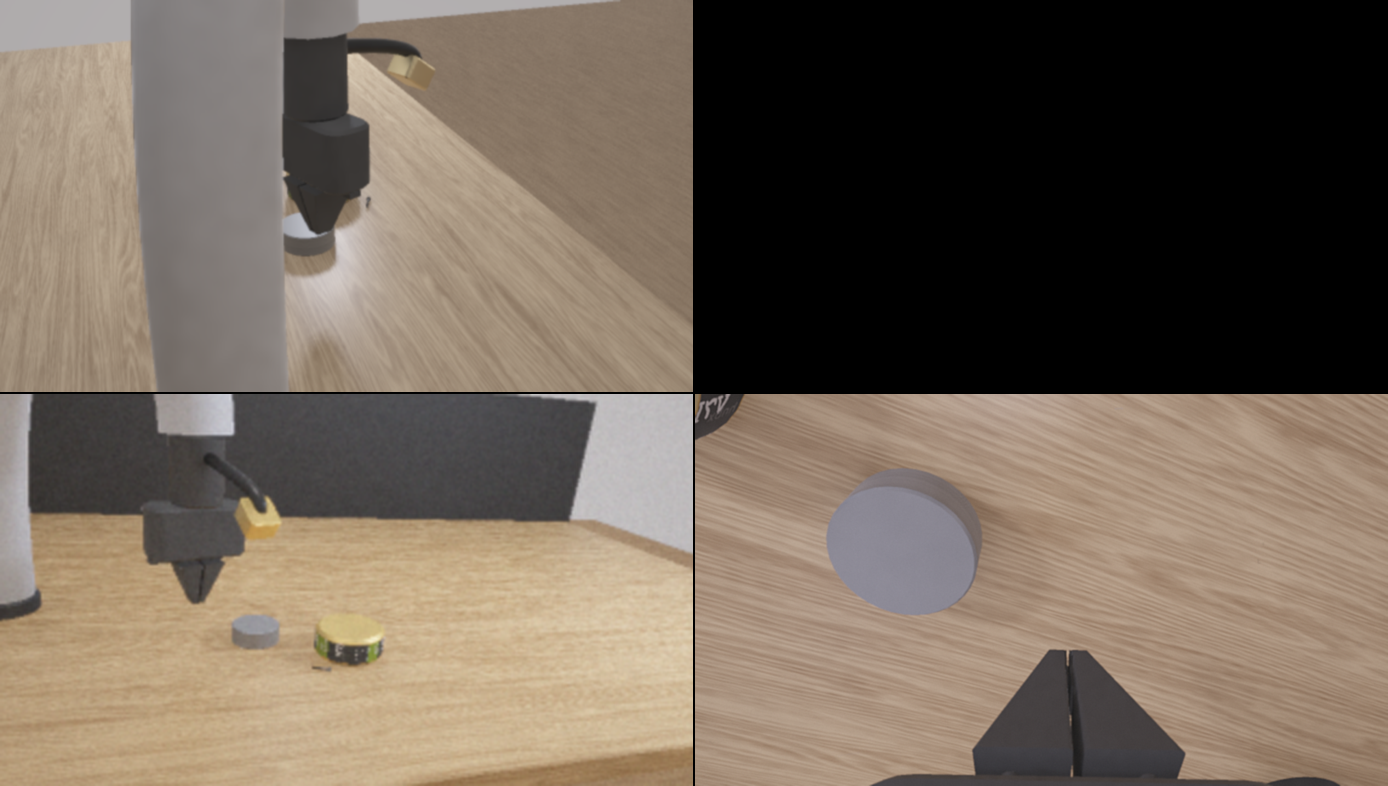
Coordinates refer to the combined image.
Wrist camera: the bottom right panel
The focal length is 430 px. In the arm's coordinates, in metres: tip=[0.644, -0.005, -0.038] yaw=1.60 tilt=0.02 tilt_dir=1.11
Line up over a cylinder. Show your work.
Cylinder: at (906, 542)
Spot straight below the gripper: (1059, 588)
Offset right in the picture ≈ -0.063 m
Offset up in the picture ≈ 0.036 m
Picture right, in the arm's axes = (cos(yaw), sin(yaw)) = (cos(1.60), sin(1.60)) = (-0.029, 1.000)
Picture up, in the arm's axes = (-sin(yaw), cos(yaw)) = (-1.000, -0.029)
Move = offset right × picture right + offset up × picture up = -0.063 × (-0.029, 1.000) + 0.036 × (-1.000, -0.029) = (-0.034, -0.064) m
Goal = tip + move = (0.644, -0.005) + (-0.034, -0.064) = (0.610, -0.069) m
Distance to move = √((-0.034)² + (-0.064)²) = 0.072 m
Lined up already (within 0.02 m)? 0.072 ≥ 0.02, so no
